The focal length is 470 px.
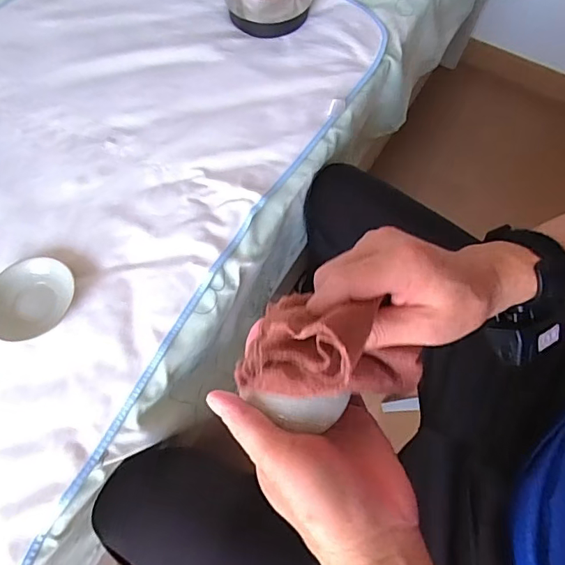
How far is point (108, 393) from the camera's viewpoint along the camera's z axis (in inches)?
20.01

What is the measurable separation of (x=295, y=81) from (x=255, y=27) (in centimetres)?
11.8

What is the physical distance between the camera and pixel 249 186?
23.49 inches

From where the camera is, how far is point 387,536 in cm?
28.6

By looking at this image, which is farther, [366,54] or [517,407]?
[366,54]

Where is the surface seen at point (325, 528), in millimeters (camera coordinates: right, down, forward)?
(23, 130, 278)

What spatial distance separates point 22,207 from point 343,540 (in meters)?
0.522

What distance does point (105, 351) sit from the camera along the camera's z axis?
1.698ft

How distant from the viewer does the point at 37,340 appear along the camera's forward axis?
0.518m

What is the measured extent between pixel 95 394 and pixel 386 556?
0.338 m

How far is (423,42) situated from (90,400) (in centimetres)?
83.0

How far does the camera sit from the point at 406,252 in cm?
29.6

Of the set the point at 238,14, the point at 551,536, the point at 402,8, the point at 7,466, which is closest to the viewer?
the point at 551,536

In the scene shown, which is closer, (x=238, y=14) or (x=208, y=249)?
(x=208, y=249)

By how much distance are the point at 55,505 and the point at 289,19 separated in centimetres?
69.4

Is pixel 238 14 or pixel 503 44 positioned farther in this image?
pixel 503 44

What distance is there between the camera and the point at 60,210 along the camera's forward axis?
1.896 ft

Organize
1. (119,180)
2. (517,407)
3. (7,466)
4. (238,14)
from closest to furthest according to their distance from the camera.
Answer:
1. (517,407)
2. (7,466)
3. (119,180)
4. (238,14)

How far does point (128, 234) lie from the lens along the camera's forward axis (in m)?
0.567

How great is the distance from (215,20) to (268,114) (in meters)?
0.217

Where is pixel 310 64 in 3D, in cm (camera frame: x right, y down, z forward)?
(4.3, -33.6, 68.0)

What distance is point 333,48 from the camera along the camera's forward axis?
2.284 ft

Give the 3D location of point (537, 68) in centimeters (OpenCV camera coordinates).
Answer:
(77.7, -65.4, 136.1)
